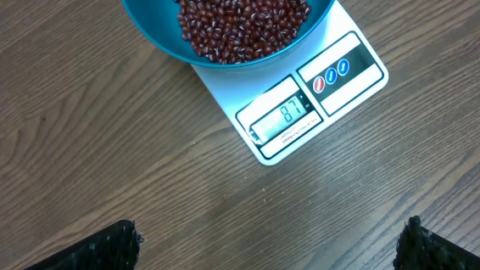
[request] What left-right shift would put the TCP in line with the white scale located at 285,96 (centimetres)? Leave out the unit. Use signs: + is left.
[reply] -1.2
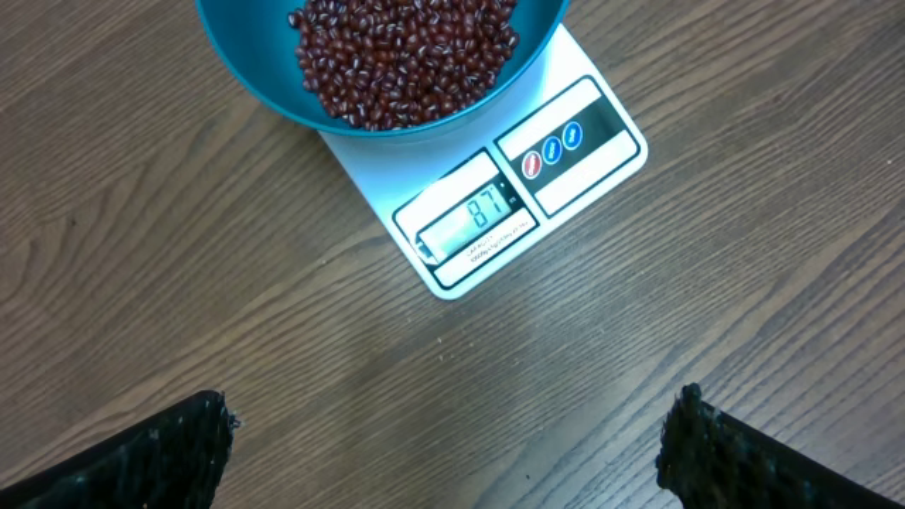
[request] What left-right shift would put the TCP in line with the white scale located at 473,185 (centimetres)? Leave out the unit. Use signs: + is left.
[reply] -1.1
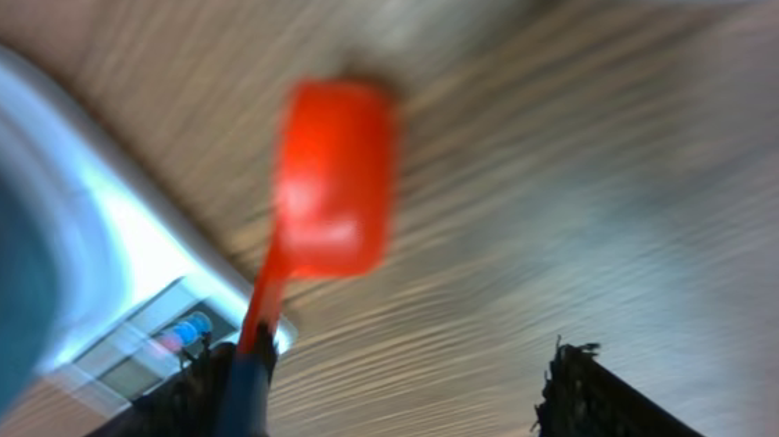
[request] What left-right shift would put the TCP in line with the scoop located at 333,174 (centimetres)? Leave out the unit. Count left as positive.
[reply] 2.1
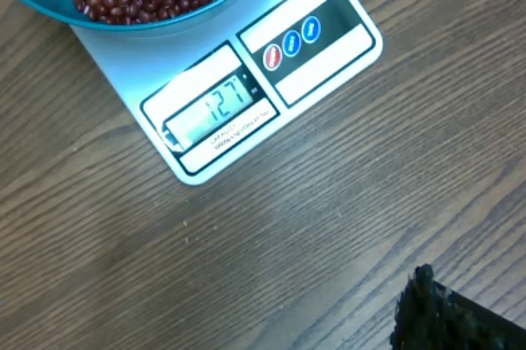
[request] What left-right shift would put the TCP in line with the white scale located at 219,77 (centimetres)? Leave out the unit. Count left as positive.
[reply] -1.2
